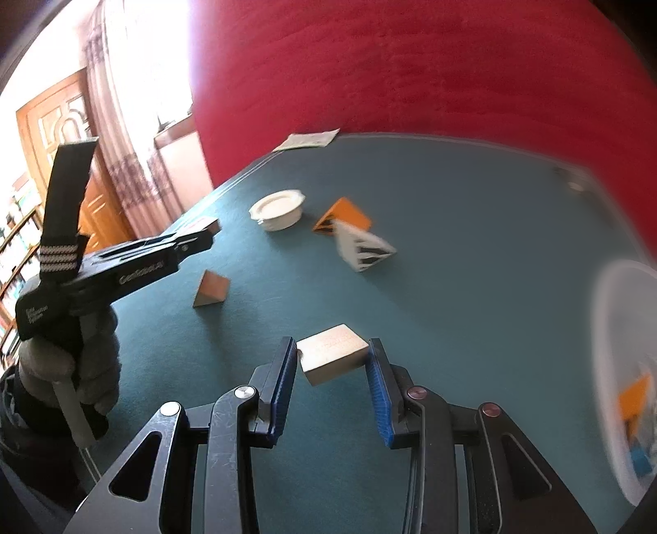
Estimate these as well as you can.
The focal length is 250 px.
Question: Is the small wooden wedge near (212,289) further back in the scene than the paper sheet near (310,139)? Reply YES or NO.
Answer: NO.

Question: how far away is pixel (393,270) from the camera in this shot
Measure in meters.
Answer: 0.207 metres.

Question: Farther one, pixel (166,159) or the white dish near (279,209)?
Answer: Pixel (166,159).

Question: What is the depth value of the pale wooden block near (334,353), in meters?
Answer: 0.108 metres.

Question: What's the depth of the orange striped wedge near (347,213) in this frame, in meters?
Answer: 0.249 metres.

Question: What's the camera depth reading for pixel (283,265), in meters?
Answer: 0.239 metres.

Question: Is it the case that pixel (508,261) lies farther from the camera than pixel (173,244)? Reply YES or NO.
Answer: YES.

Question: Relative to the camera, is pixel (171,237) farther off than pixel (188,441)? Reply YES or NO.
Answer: YES.

